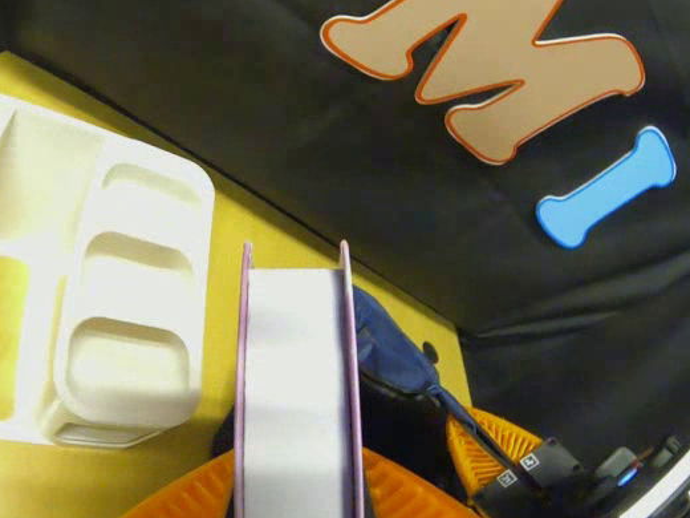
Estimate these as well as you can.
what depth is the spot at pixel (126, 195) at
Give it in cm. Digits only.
29.3

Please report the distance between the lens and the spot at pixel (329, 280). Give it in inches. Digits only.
5.4

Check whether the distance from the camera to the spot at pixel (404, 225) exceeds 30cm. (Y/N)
Y

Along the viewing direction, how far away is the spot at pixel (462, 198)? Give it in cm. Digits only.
63.2

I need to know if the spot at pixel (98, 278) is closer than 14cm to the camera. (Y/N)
N

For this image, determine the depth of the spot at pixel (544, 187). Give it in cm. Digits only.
60.6

